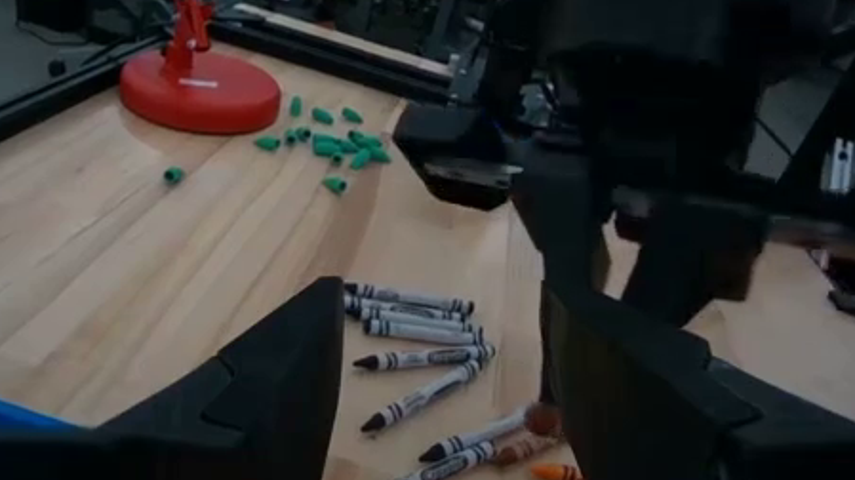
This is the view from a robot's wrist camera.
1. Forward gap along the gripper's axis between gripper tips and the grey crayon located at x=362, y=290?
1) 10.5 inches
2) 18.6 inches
1) 10.5 inches
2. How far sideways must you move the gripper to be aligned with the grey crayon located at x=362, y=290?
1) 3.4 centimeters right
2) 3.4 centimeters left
2) 3.4 centimeters left
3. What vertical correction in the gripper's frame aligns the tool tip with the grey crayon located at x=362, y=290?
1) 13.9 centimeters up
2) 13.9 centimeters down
2) 13.9 centimeters down
